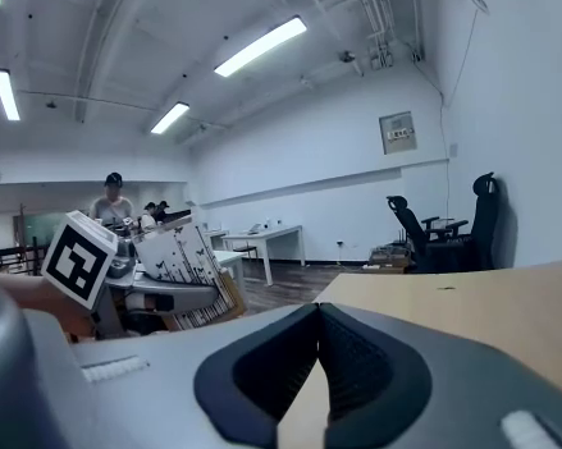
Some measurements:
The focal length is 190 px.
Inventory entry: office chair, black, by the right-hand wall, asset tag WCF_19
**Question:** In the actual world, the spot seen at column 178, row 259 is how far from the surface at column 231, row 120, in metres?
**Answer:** Roughly 3.88 meters in a straight line.

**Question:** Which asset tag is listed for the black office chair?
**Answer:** WCF_19

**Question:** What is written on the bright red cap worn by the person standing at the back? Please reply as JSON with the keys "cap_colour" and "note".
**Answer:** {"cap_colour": "black", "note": "The cap looks black or very dark, not bright red, and no writing can be made out on it."}

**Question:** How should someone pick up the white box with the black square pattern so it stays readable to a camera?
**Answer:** Hold it by its edges so that nothing covers or smudges the printed pattern.

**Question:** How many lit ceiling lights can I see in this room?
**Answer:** Three

